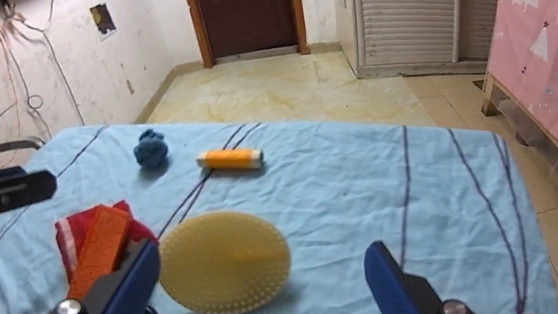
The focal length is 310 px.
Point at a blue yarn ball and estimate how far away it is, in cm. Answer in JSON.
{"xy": [150, 153], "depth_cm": 28.7}
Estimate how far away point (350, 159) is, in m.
0.25
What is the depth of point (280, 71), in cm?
229.3
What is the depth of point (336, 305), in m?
0.16
